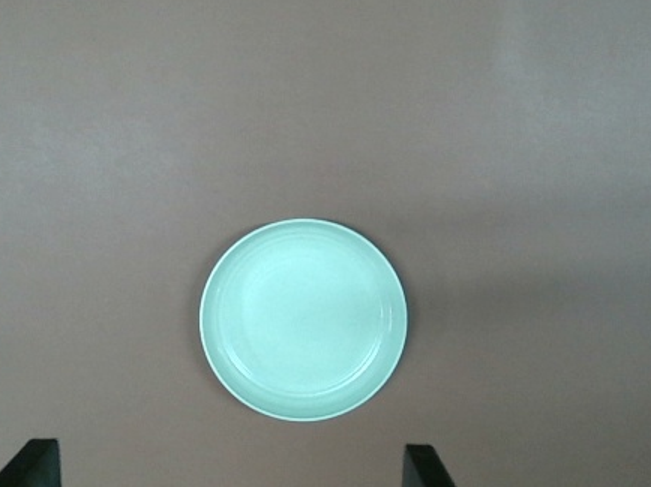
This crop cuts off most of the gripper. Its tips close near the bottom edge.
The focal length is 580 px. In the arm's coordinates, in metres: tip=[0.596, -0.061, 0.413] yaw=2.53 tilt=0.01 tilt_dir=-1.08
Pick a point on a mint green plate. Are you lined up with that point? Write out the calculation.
Mint green plate: pixel (303, 319)
Where the gripper would land: (264, 280)
Error right in the image ≈ 0.039 m
Error up in the image ≈ -0.040 m
Image right, in the arm's axes = (cos(yaw), sin(yaw)) = (cos(2.53), sin(2.53)) = (-0.819, 0.574)
Image up, in the arm's axes = (-sin(yaw), cos(yaw)) = (-0.574, -0.819)
Move = error right * image right + error up * image up = 0.039 * (-0.819, 0.574) + (-0.040) * (-0.574, -0.819) = (-0.009, 0.055) m
Goal = tip + move = (0.596, -0.061) + (-0.009, 0.055) = (0.587, -0.006) m
Length of the move = sqrt((-0.009)^2 + 0.055^2) = 0.056 m
Lined up (within 0.02 m)? 0.056 >= 0.02, so no
